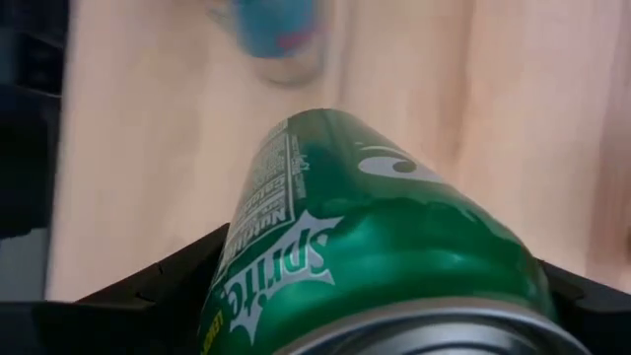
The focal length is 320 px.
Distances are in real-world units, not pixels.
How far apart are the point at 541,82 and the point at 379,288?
0.280 metres

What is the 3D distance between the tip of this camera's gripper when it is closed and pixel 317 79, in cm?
13.9

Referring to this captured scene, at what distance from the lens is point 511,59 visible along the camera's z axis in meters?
0.251

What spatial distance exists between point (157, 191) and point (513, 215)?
27.5cm

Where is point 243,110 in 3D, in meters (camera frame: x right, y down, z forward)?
(-0.049, -0.048, 0.223)

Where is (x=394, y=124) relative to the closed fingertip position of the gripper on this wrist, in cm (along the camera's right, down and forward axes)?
(5.6, -6.3, 15.0)

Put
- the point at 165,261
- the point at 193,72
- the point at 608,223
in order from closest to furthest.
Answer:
the point at 165,261
the point at 193,72
the point at 608,223

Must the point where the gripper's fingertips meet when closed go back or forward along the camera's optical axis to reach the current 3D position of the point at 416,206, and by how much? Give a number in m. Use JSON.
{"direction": "back", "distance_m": 0.051}

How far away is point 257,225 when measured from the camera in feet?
0.220

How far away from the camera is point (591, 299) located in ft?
0.187

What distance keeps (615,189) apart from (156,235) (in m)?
0.353

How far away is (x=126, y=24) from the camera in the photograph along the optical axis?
22.8 centimetres

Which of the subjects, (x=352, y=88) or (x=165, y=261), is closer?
(x=165, y=261)

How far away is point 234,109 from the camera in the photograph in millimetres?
223

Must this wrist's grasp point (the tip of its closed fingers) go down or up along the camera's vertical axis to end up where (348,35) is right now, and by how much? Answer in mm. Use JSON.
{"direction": "up", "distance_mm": 116}

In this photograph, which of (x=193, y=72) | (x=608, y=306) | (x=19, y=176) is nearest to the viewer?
(x=608, y=306)

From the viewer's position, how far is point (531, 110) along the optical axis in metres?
0.251

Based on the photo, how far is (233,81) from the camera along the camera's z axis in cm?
22.3

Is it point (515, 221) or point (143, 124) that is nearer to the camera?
point (143, 124)

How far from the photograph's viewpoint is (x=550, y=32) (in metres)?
0.248

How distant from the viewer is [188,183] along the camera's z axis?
22.7 centimetres

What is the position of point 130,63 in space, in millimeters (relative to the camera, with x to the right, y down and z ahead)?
(-132, -84, 229)

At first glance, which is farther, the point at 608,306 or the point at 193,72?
the point at 193,72

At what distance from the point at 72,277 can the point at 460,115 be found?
12.71 inches

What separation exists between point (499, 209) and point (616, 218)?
0.296 ft

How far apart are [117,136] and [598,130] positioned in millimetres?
366

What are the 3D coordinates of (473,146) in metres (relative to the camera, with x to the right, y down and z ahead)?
(0.129, -0.027, 0.255)
